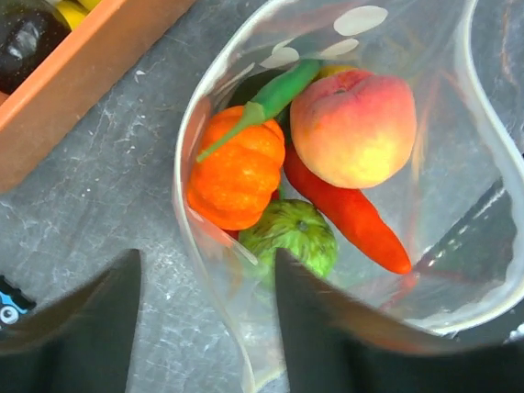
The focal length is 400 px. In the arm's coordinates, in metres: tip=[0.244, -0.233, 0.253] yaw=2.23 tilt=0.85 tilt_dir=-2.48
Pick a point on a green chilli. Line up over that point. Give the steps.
Green chilli: at (271, 94)
Where the gripper would land: (209, 226)
Gap right in the image: about 0.038 m
Gap up in the image: about 0.082 m
Image right, in the arm's axes = (cos(yaw), sin(yaw)) = (cos(2.23), sin(2.23)) = (-0.612, 0.790)
Image up, in the arm's axes = (-sin(yaw), cos(yaw)) = (-0.790, -0.612)
Move = gap right * image right + gap up * image up = 0.038 * (-0.612, 0.790) + 0.082 * (-0.790, -0.612) = (-0.088, -0.020) m
Goal = tip + move = (0.244, -0.233) + (-0.088, -0.020) = (0.156, -0.253) m
Distance to move = sqrt((-0.088)^2 + (-0.020)^2) = 0.090 m
Lined up before moving (within 0.02 m)? 0.090 >= 0.02, so no
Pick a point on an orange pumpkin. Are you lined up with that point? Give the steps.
Orange pumpkin: at (238, 172)
Where the gripper would land: (209, 226)
Gap right in the image: about 0.017 m
Gap up in the image: about 0.035 m
Image right, in the arm's axes = (cos(yaw), sin(yaw)) = (cos(2.23), sin(2.23)) = (-0.612, 0.790)
Image up, in the arm's axes = (-sin(yaw), cos(yaw)) = (-0.790, -0.612)
Move = gap right * image right + gap up * image up = 0.017 * (-0.612, 0.790) + 0.035 * (-0.790, -0.612) = (-0.038, -0.008) m
Goal = tip + move = (0.244, -0.233) + (-0.038, -0.008) = (0.206, -0.241) m
Distance to move = sqrt((-0.038)^2 + (-0.008)^2) = 0.039 m
Lined up (within 0.02 m)? 0.039 >= 0.02, so no
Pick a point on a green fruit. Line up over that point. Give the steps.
Green fruit: at (293, 237)
Where the gripper would land: (209, 226)
Gap right in the image: about 0.058 m
Gap up in the image: about -0.010 m
Image right, in the arm's axes = (cos(yaw), sin(yaw)) = (cos(2.23), sin(2.23)) = (-0.612, 0.790)
Image up, in the arm's axes = (-sin(yaw), cos(yaw)) = (-0.790, -0.612)
Move = gap right * image right + gap up * image up = 0.058 * (-0.612, 0.790) + (-0.010) * (-0.790, -0.612) = (-0.028, 0.052) m
Goal = tip + move = (0.244, -0.233) + (-0.028, 0.052) = (0.216, -0.181) m
Distance to move = sqrt((-0.028)^2 + 0.052^2) = 0.059 m
Lined up before moving (within 0.02 m)? 0.059 >= 0.02, so no
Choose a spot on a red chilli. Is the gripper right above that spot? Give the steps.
Red chilli: at (358, 224)
Where the gripper would land: (209, 226)
Gap right in the image: about 0.099 m
Gap up in the image: about 0.000 m
Image right, in the arm's axes = (cos(yaw), sin(yaw)) = (cos(2.23), sin(2.23)) = (-0.612, 0.790)
Image up, in the arm's axes = (-sin(yaw), cos(yaw)) = (-0.790, -0.612)
Move = gap right * image right + gap up * image up = 0.099 * (-0.612, 0.790) + 0.000 * (-0.790, -0.612) = (-0.061, 0.078) m
Goal = tip + move = (0.244, -0.233) + (-0.061, 0.078) = (0.183, -0.155) m
Distance to move = sqrt((-0.061)^2 + 0.078^2) = 0.099 m
Lined up (within 0.02 m)? 0.099 >= 0.02, so no
